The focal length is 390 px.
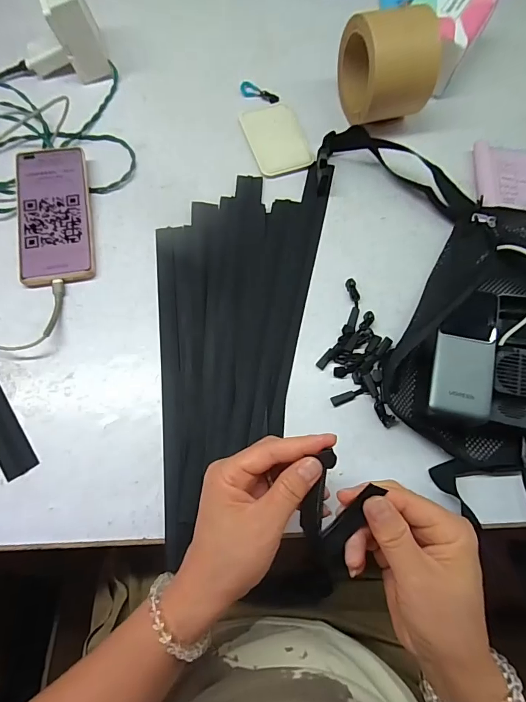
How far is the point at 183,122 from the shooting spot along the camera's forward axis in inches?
19.84

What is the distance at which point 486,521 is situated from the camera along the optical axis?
35.9 cm

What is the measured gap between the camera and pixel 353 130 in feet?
1.548

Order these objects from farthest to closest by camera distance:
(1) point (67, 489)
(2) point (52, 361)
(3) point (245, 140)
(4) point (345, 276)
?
(3) point (245, 140), (4) point (345, 276), (2) point (52, 361), (1) point (67, 489)

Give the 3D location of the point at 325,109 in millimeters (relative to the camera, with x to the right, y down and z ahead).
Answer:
(79, -306, 511)

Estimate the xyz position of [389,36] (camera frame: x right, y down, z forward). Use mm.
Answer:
(128, -319, 412)

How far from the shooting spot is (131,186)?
0.468m

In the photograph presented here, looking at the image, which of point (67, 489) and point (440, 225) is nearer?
point (67, 489)

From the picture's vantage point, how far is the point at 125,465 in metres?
0.364

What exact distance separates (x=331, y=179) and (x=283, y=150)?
0.223ft

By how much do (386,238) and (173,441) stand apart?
12.81 inches

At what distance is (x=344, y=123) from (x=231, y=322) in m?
0.305

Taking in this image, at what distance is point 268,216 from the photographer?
45.9cm

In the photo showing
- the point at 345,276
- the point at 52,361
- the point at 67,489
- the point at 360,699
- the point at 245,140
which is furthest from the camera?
the point at 245,140

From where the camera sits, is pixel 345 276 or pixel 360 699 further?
pixel 345 276

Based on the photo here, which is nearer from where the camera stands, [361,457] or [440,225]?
[361,457]

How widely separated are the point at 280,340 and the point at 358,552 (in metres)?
0.213

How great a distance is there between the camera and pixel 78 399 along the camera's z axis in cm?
38.3

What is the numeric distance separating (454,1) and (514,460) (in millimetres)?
529

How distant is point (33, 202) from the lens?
43.5cm

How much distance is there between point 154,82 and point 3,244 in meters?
0.287

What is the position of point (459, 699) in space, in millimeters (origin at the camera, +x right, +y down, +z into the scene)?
(120, 212, 234)

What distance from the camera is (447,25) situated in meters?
0.474
